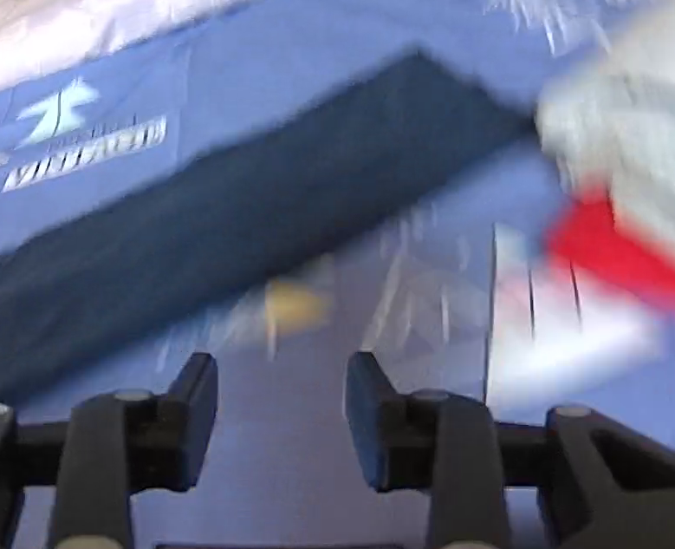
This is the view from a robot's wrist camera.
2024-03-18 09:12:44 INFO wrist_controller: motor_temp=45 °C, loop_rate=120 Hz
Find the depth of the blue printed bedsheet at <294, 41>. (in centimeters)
~56.1 centimeters.

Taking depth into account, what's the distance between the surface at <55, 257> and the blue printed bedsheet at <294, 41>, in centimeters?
~30.1 centimeters.

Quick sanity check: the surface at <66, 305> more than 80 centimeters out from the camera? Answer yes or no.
No.

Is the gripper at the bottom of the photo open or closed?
It is open.

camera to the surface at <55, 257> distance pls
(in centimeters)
~39.3 centimeters.

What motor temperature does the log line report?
45 °C

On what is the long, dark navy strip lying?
On the blue printed fabric.

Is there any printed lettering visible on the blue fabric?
Yes, there is.

